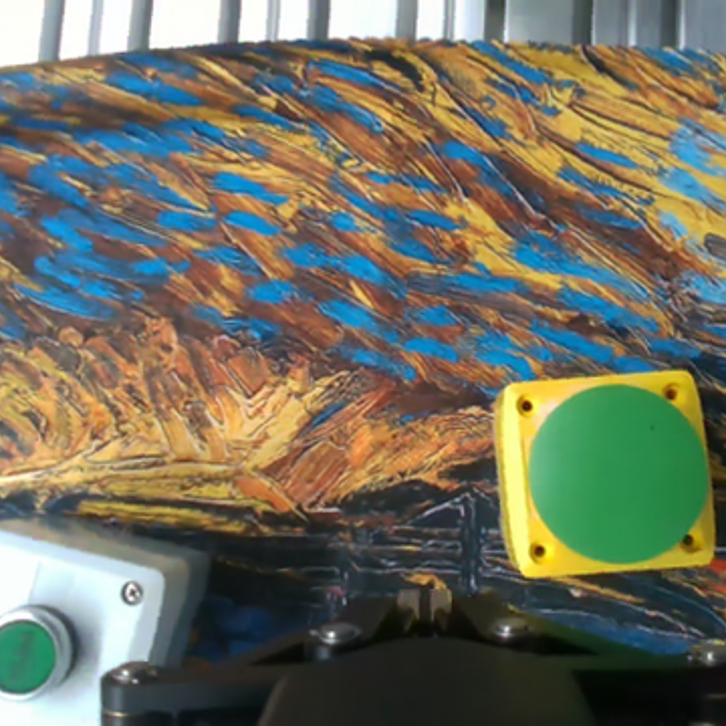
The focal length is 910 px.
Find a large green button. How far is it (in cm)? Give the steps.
Position in the image: (618, 452)
Edges: (529, 474), (706, 474)
Apparent size = 706 - 529 = 177 px
True size ≈ 6.0 cm
Distance from the camera = focal length · true size / apparent size = 910 · 6.0 / 177 = 30.8 cm
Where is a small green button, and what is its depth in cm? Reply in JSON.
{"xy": [21, 652], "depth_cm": 29.7}
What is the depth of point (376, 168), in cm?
40.5
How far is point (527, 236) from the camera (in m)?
0.40
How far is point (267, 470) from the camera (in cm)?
38.8
